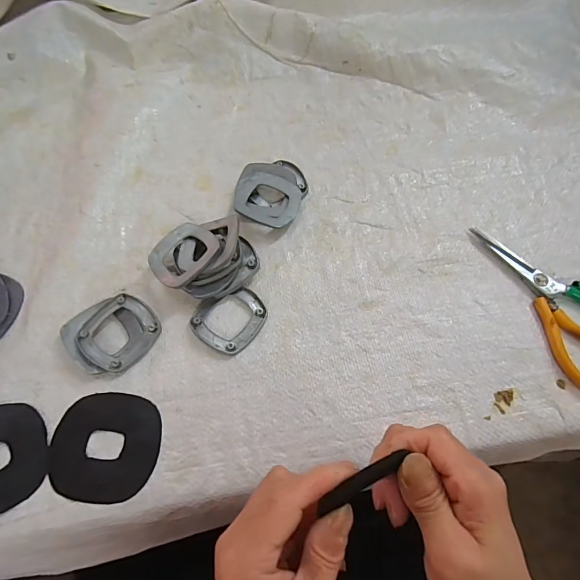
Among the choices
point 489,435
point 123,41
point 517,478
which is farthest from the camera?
point 517,478

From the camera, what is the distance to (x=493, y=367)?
32.6cm

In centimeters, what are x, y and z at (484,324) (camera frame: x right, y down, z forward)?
(17.3, 3.0, 34.2)

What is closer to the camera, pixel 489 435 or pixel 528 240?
pixel 489 435

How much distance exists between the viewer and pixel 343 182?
412mm

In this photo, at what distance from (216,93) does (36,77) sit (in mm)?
219

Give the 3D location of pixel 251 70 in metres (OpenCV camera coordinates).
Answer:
(-0.048, -0.273, 0.477)

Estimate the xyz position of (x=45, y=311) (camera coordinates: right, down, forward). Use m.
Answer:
(-0.215, 0.019, 0.338)

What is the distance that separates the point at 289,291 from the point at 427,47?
35.7cm

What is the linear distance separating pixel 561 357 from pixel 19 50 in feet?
2.162

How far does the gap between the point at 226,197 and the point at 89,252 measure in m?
0.144

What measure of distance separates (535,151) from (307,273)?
0.300 metres

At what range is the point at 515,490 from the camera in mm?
901

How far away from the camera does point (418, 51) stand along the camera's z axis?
1.504 feet

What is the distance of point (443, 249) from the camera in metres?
0.372

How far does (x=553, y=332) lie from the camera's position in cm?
33.1

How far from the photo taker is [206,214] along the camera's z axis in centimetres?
39.2

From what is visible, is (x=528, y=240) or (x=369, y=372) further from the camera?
(x=528, y=240)

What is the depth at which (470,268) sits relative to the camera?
1.199 feet

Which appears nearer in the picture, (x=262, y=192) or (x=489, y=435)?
(x=489, y=435)

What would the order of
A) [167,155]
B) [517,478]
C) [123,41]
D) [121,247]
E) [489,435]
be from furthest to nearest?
[517,478]
[123,41]
[167,155]
[121,247]
[489,435]

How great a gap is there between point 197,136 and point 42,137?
172 mm

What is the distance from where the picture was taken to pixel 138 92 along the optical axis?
1.458 feet
